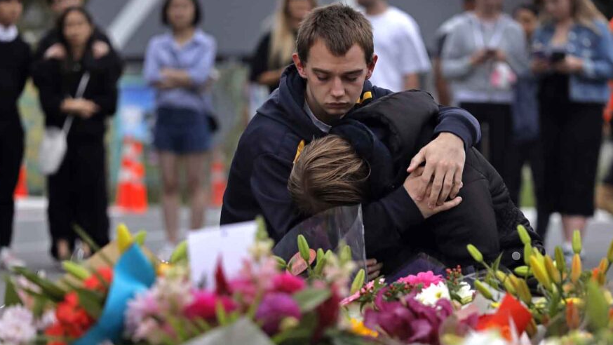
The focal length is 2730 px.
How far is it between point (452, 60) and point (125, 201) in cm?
1769

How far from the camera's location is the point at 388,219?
695 centimetres

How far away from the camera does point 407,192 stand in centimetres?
703

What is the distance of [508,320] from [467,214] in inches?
89.3

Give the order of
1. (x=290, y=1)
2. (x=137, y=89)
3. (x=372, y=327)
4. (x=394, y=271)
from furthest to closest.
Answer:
(x=137, y=89)
(x=290, y=1)
(x=394, y=271)
(x=372, y=327)

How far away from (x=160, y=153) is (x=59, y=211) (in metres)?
1.44

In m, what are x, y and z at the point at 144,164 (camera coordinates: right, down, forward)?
(-2.31, -0.12, 39.07)

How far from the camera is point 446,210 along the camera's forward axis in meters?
7.09

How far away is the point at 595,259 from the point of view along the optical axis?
8542 mm

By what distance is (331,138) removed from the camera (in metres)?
7.05

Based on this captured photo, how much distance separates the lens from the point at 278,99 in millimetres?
8011

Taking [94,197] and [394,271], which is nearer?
[394,271]

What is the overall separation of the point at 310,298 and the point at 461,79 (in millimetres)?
14977

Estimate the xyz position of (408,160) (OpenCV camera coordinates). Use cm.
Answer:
(27, -3, 729)

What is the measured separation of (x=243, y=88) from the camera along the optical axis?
39.9 m

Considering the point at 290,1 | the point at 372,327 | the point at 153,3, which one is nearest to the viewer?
the point at 372,327

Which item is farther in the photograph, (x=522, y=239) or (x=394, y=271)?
(x=394, y=271)

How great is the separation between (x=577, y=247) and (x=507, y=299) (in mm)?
324

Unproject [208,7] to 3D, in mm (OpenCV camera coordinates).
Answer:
(-2194, -3704, 61315)

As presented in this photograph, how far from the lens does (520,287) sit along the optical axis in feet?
16.9

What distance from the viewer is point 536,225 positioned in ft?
65.1

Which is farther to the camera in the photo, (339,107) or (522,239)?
(339,107)

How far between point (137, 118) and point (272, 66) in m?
19.2
